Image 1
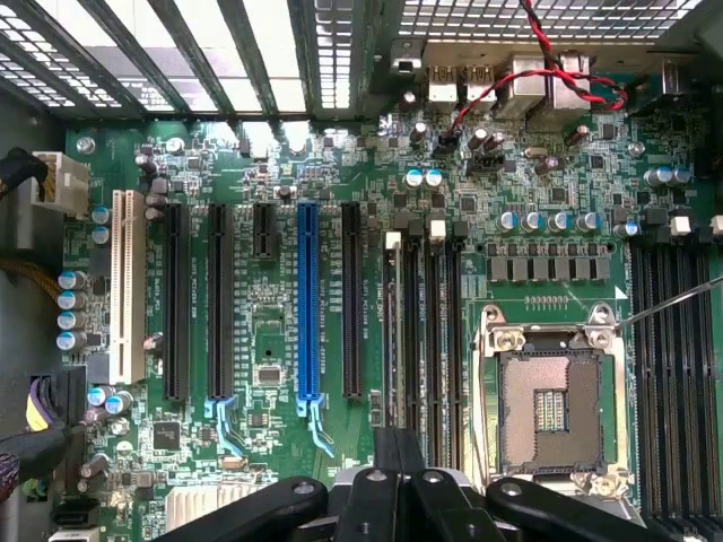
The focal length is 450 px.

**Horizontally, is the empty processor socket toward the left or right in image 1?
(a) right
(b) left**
(a) right

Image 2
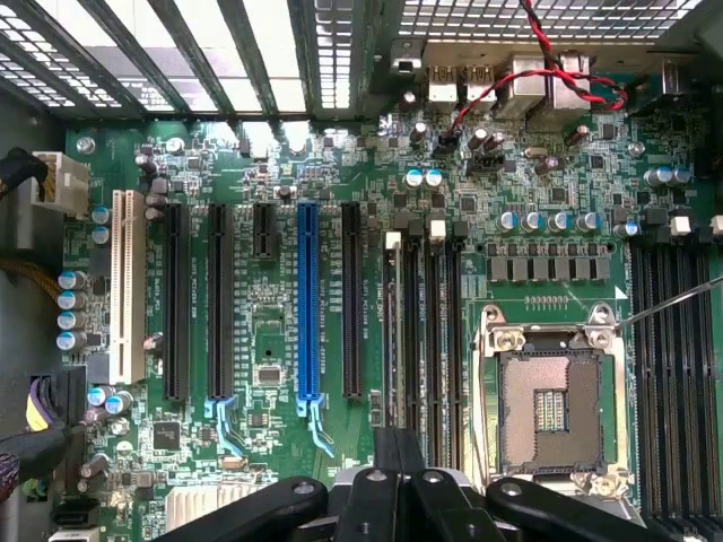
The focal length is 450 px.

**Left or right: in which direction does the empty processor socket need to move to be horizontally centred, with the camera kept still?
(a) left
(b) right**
(a) left

